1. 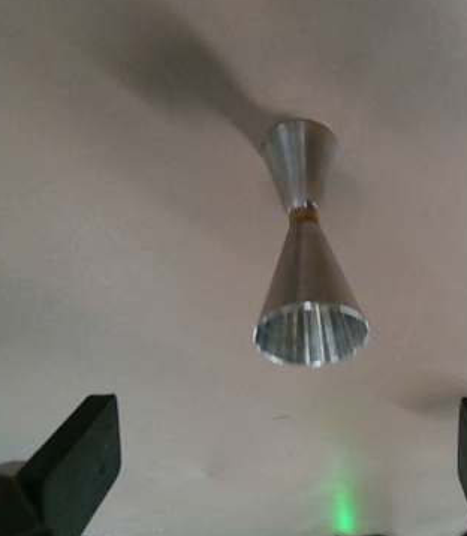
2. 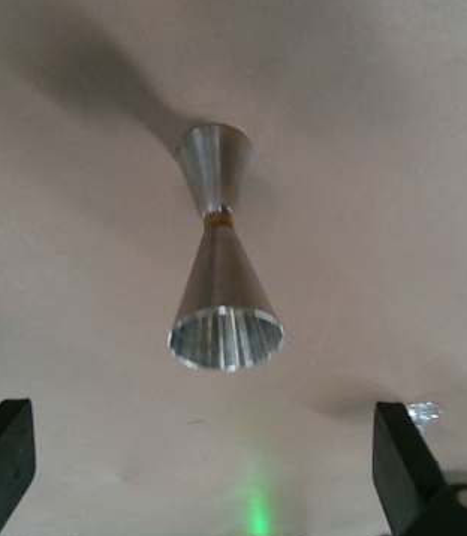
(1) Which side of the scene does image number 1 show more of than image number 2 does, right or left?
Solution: Left
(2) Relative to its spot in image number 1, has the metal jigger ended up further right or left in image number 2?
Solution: Left
